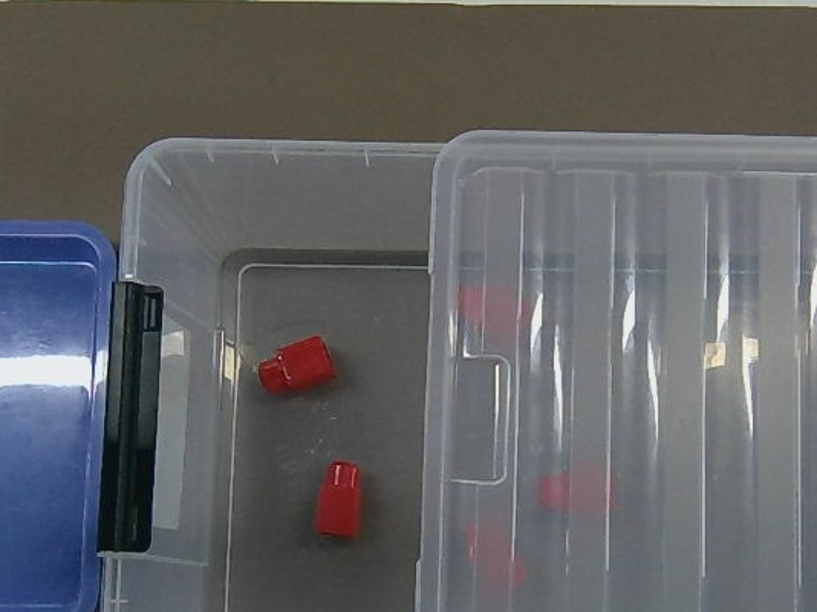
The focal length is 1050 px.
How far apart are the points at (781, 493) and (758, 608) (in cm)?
7.6
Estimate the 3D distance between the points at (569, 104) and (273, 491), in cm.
41.0
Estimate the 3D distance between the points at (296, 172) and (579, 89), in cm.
25.0
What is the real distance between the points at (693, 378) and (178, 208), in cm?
44.2
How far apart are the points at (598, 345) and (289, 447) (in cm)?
29.2
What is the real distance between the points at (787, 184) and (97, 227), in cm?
53.3
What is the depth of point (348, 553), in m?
0.846
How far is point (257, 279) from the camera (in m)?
0.875
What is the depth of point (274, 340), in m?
0.868
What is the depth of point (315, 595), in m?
0.842
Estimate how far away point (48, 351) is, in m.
0.859
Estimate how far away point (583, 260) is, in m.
0.698
